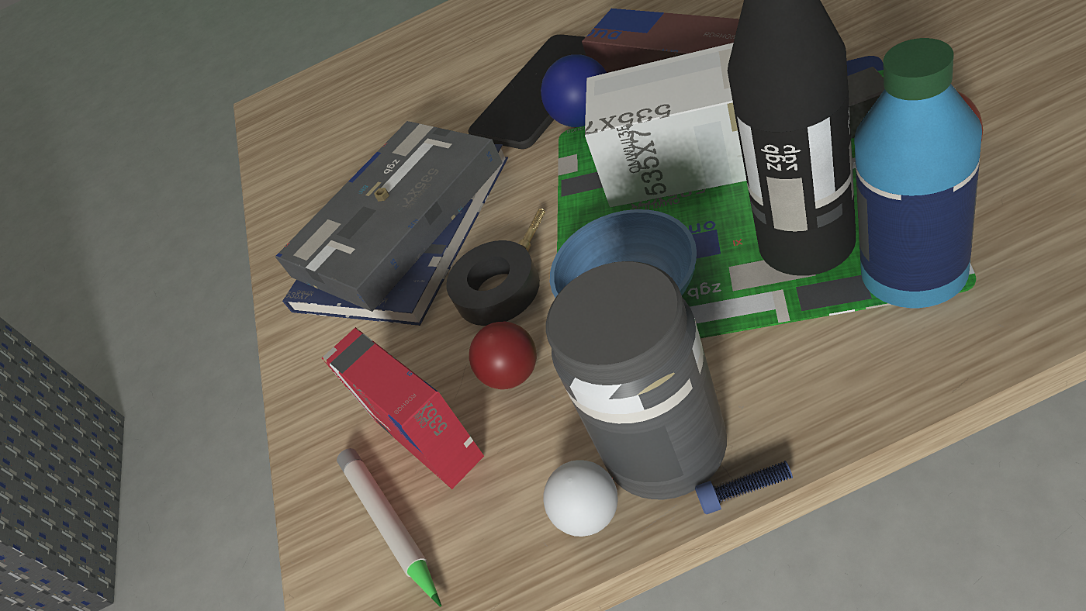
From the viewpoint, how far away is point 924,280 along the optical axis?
18.10 inches

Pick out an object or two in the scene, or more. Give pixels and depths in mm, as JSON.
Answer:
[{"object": "marker", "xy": [387, 521], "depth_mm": 483}, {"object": "jar", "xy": [638, 377], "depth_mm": 370}]

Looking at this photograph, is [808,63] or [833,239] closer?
[808,63]

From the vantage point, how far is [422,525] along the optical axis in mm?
490

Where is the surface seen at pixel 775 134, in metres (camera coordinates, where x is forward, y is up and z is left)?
(0.439, 0.090, -0.122)

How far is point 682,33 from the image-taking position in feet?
2.157

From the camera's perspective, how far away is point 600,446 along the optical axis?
428 mm

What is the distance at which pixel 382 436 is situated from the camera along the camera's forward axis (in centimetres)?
54.3

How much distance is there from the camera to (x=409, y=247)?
612mm

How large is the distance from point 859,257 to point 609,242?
0.527ft

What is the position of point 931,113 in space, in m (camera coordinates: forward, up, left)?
(0.393, 0.090, -0.183)

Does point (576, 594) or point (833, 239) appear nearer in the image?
point (576, 594)

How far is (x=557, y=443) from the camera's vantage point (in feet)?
1.632

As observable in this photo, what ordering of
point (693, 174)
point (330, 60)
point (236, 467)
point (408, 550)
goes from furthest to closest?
point (236, 467)
point (330, 60)
point (693, 174)
point (408, 550)

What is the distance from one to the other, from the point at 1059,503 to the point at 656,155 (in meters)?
1.001

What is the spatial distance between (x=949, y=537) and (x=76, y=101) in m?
3.367

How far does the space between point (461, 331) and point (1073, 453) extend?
43.18 inches

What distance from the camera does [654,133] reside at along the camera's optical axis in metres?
0.559
